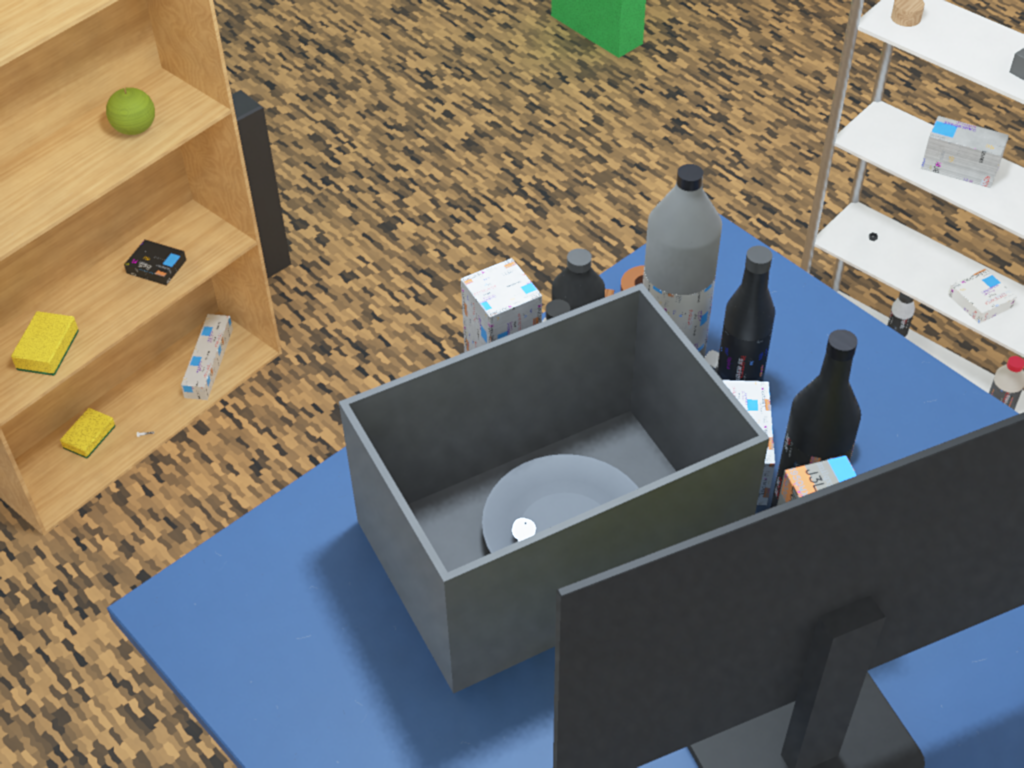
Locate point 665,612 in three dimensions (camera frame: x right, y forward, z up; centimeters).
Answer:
(12.6, 118.8, -18.7)

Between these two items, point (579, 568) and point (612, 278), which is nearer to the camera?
point (579, 568)

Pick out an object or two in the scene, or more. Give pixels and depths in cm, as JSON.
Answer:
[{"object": "key", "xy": [523, 529], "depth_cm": 168.7}]

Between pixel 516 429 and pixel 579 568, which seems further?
pixel 516 429

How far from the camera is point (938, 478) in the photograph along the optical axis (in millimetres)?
1219

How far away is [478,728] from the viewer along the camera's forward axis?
1.551 m

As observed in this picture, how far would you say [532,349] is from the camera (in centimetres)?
165.0

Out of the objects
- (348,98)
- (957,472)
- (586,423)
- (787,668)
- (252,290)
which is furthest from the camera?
(348,98)

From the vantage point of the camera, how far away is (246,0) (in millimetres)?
3788

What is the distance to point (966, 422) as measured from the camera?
1819 mm

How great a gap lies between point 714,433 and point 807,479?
14.2cm

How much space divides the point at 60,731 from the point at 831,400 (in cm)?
150.5

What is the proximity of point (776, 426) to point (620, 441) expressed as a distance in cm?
19.8

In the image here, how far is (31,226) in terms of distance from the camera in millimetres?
2305

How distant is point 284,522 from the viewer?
5.678ft

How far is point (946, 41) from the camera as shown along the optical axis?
2390mm

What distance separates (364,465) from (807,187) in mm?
1982

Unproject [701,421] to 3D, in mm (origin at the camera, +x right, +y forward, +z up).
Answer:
(215, 1647, -43)
